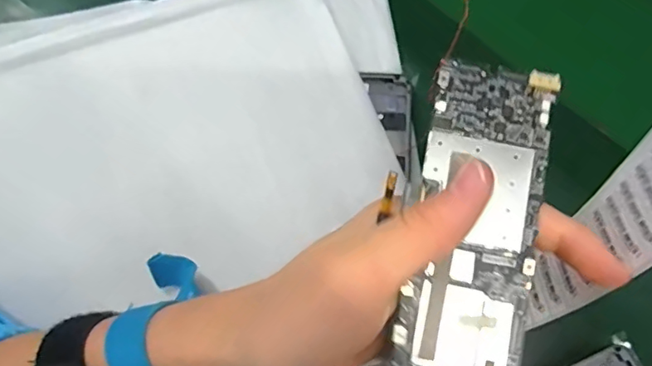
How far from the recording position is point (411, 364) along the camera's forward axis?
0.180 meters

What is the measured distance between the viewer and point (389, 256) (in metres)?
0.170

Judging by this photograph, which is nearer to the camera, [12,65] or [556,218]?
[556,218]

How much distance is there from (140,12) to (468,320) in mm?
271

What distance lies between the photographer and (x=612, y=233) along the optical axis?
194 millimetres

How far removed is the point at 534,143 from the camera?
0.639 ft

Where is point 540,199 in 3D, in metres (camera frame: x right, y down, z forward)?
(0.078, 0.006, 0.190)

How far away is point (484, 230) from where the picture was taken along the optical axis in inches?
7.43

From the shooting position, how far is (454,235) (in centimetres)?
17.6

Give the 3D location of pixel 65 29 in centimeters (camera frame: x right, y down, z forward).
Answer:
(-15.3, -9.0, 33.7)

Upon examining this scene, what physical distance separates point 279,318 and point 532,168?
105 mm

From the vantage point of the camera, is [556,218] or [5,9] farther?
[5,9]

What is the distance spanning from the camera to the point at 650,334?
0.276 m

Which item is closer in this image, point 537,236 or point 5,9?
point 537,236

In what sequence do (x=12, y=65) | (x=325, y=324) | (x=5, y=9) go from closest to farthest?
(x=325, y=324)
(x=12, y=65)
(x=5, y=9)

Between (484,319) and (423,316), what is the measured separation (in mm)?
21

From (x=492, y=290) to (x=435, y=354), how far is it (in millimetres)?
30

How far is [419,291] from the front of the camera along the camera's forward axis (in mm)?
186

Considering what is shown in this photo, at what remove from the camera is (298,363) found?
0.575ft

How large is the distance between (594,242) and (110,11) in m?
0.302

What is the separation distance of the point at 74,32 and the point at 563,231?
29.6 cm

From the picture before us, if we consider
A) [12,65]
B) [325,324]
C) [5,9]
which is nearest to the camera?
[325,324]

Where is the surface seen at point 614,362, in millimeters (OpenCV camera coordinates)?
(142, 88, 250)
